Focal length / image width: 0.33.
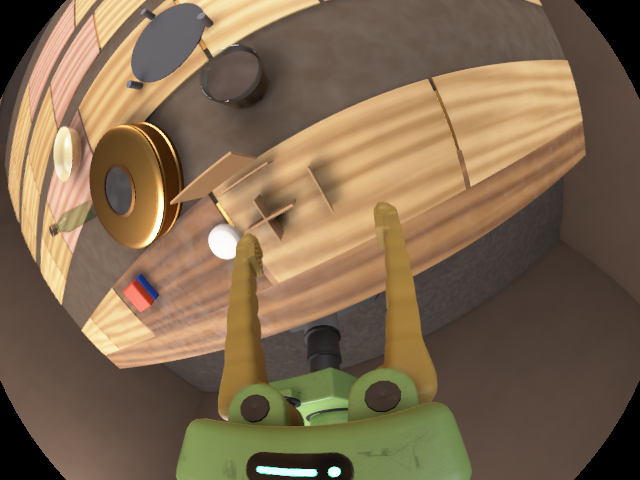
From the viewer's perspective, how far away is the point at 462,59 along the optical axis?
0.235m

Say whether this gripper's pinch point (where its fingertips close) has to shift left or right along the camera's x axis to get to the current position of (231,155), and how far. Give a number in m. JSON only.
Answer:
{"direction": "left", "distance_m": 0.082}

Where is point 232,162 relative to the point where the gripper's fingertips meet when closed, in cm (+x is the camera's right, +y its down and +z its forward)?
(-9.1, -7.5, 2.9)

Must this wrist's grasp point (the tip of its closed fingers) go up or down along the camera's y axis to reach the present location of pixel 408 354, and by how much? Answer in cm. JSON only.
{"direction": "down", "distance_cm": 4.2}

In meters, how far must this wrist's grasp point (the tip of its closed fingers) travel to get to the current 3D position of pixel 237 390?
0.136

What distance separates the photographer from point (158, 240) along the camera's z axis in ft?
1.230

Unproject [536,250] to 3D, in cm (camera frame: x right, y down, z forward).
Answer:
(223.5, 10.8, 134.5)

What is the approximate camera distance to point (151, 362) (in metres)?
0.627

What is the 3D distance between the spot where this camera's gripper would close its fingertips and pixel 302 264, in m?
0.244

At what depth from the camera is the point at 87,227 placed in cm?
35.2

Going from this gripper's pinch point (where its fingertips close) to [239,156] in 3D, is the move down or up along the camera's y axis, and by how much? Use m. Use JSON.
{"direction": "up", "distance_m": 0.079}

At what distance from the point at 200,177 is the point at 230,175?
6.5cm

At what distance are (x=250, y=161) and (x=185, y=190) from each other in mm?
89

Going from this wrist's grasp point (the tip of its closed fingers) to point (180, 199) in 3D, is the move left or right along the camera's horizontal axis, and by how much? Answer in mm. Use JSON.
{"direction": "left", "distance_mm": 156}

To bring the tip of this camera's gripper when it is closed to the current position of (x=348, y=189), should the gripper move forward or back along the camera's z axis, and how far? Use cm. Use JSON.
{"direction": "forward", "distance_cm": 17.5}

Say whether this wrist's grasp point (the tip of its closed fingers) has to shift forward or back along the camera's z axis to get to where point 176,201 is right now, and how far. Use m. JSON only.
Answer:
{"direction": "forward", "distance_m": 0.024}

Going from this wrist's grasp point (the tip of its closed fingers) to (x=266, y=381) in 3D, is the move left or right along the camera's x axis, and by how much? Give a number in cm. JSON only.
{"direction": "left", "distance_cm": 1.6}

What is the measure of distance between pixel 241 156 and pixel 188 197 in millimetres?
85

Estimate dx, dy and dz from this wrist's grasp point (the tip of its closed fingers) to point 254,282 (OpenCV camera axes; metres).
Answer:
(-0.037, 0.034, -0.048)

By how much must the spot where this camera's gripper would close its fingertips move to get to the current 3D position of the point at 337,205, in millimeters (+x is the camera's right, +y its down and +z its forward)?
(34, -52, 187)
